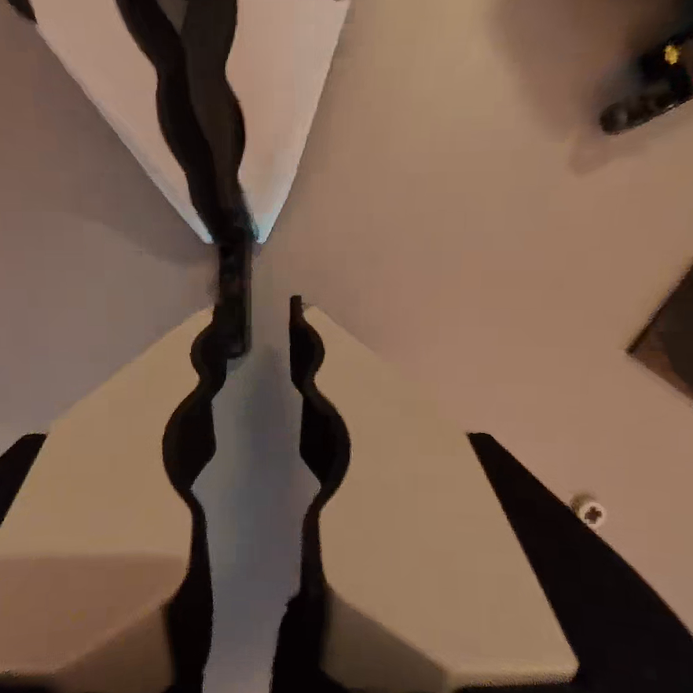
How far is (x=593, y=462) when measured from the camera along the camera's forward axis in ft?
0.610

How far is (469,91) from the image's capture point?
0.179 m

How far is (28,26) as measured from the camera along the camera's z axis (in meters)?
0.167

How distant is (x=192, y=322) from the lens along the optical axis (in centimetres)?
11.9

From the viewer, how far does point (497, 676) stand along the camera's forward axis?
0.065m

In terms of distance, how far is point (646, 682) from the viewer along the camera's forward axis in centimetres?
6.6

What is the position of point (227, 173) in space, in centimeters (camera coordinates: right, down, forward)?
(-3.4, -4.7, 17.1)

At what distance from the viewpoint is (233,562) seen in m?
0.177

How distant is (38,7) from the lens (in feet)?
0.396

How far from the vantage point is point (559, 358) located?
0.604ft
